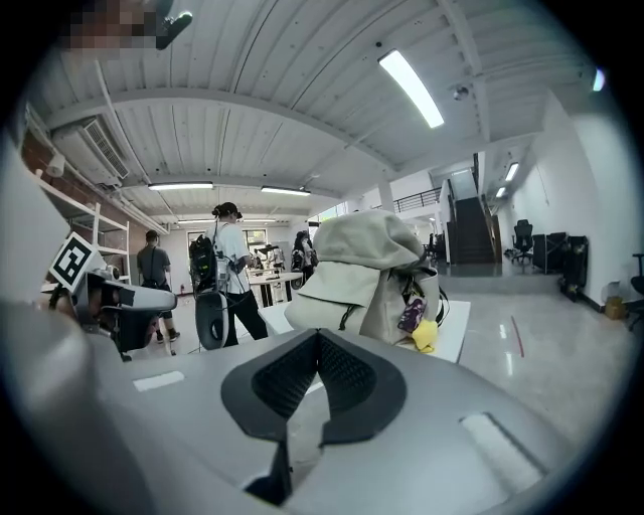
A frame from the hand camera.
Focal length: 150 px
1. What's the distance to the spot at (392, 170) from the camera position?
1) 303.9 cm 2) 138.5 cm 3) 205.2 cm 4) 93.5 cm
1)
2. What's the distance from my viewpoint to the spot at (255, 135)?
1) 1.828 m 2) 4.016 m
1)
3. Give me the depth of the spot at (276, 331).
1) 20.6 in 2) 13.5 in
1)
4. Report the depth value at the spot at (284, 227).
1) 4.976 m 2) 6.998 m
1)
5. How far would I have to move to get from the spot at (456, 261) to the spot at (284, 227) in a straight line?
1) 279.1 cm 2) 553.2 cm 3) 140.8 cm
2)
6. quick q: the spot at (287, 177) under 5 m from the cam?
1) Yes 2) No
1)
